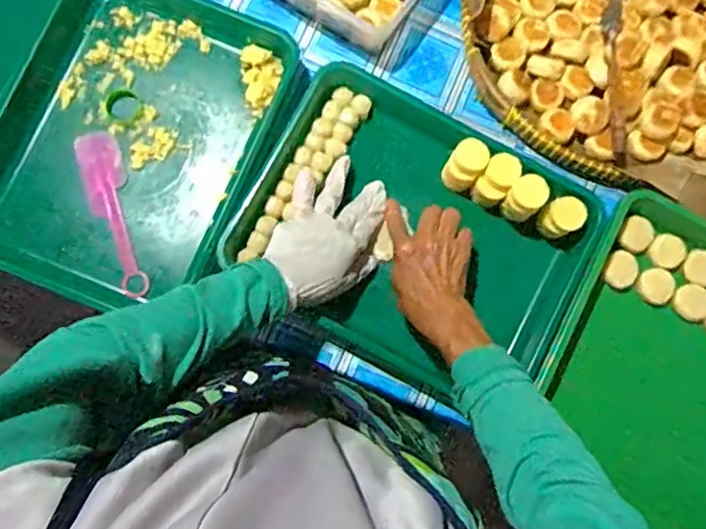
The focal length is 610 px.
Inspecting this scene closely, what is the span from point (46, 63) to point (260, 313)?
385mm

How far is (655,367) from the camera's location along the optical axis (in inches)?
26.71

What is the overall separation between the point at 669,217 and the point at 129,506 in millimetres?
634

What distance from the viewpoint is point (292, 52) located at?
2.221 feet

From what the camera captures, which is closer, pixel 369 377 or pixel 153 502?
pixel 153 502

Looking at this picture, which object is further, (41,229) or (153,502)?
(41,229)

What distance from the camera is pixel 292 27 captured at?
716 mm

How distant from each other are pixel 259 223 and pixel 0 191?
0.920 feet

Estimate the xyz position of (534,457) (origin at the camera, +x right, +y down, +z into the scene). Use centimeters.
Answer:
(14.0, 14.9, 46.9)

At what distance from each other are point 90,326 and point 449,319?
30.8 centimetres

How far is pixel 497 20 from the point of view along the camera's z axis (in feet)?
2.253

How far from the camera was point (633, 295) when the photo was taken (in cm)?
68.1

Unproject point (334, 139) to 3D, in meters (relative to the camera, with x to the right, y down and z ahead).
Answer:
(-0.021, -0.142, 0.690)

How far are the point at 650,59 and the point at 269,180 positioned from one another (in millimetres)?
463

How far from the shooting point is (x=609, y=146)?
690 mm

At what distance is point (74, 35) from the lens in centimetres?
68.7

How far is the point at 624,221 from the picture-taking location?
0.670 meters

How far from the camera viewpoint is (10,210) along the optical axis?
662mm

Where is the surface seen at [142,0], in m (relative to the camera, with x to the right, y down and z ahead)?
(-0.243, -0.306, 0.705)

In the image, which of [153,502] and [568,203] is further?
[568,203]

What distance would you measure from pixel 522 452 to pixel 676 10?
1.872ft
